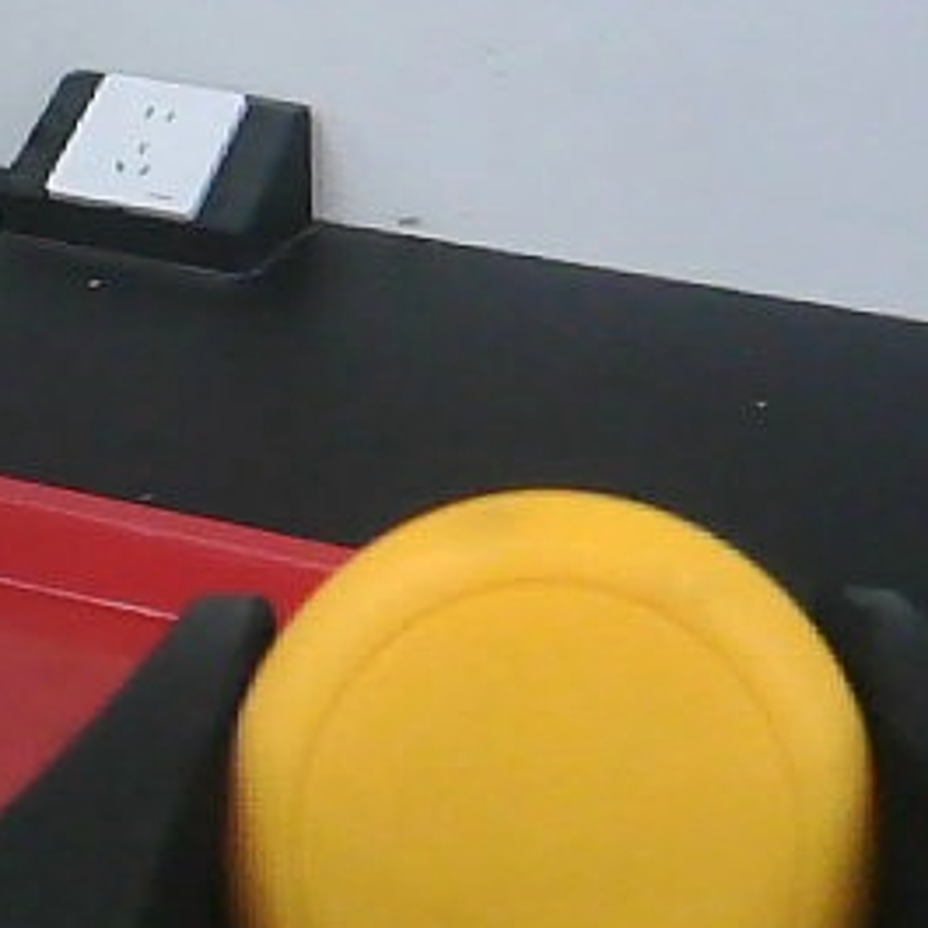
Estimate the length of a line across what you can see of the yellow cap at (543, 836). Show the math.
Actual size ≈ 3.5 cm
Edge pixels: (239, 836), (870, 836)
Size in the image = 870 − 239 = 631 px
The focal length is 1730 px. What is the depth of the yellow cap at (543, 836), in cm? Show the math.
Depth = focal length × actual size / size in the image = 1730 × 3.5 / 631 = 9.6 cm
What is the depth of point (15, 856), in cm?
8.5
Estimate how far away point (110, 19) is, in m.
0.980
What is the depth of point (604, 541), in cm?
10.3
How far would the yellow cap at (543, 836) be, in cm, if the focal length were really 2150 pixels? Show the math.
Depth = focal length × actual size / size in the image = 2150 × 3.5 / 631 = 11.9 cm
